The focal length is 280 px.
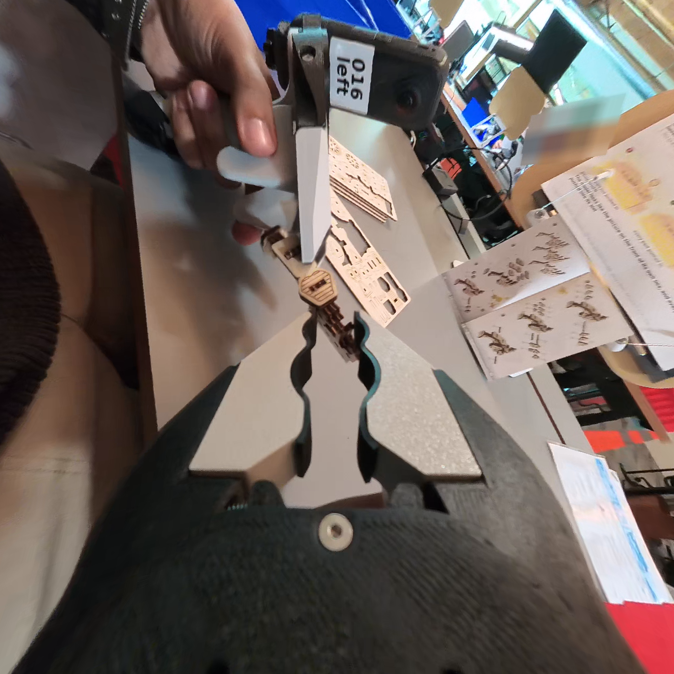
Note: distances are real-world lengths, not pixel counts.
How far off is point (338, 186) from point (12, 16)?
637mm

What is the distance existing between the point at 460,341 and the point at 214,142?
352mm

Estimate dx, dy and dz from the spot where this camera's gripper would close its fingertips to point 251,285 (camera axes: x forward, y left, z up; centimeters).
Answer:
(5.0, 6.1, 2.2)

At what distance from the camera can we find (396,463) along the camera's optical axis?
0.221ft

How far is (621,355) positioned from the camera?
1.174 ft

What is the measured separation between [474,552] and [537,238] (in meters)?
0.445

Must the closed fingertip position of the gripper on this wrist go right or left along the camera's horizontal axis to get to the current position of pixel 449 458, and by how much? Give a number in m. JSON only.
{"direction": "right", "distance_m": 0.026}

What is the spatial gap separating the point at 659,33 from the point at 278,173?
25.314ft

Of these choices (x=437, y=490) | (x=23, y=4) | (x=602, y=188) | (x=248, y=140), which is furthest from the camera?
(x=23, y=4)

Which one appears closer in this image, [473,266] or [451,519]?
[451,519]

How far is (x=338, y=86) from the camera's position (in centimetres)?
20.4

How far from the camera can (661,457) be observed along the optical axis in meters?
3.894

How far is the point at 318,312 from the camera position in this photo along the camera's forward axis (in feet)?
0.464

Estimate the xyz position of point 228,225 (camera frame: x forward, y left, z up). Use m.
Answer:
(0.212, 0.082, 0.084)

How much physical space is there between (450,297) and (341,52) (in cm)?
32.7

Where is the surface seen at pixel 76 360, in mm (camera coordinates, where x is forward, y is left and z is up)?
(181, 167, -15)

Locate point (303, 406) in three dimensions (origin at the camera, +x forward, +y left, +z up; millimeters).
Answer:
(80, 10, -20)

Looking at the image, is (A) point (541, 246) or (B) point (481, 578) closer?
(B) point (481, 578)

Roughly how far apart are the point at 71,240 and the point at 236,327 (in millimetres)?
142

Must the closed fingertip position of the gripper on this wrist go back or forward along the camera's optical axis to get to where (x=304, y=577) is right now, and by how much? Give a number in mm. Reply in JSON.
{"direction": "back", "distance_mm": 108}

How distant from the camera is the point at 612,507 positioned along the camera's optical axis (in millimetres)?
506

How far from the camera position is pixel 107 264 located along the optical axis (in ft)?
0.711

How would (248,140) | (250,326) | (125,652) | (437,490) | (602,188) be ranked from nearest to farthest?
1. (125,652)
2. (437,490)
3. (248,140)
4. (250,326)
5. (602,188)

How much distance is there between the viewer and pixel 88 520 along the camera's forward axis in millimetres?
159

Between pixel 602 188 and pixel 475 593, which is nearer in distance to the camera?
pixel 475 593

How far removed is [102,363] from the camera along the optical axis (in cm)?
19.8

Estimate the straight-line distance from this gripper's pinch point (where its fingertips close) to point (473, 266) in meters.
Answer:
0.347
